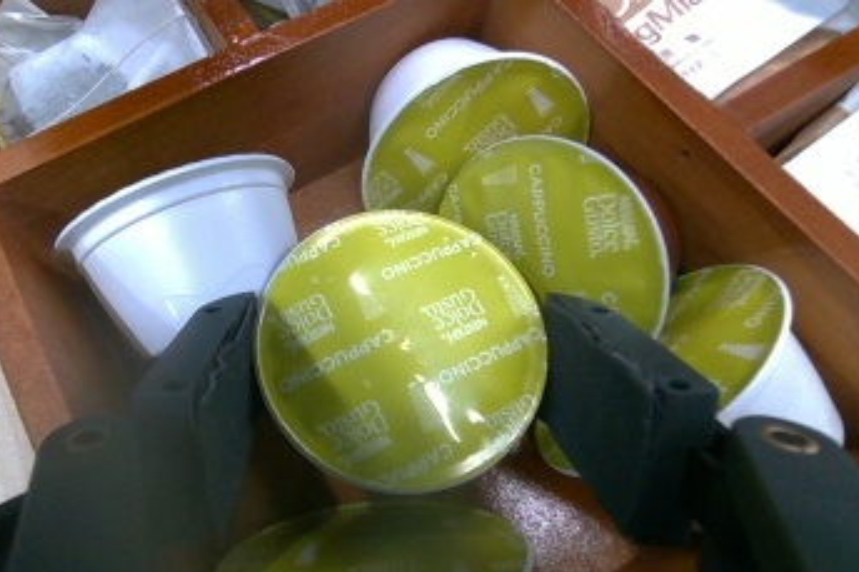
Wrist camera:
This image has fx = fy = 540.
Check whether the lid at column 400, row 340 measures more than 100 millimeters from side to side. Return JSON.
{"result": false}
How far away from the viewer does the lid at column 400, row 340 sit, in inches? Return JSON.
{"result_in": 3.2}
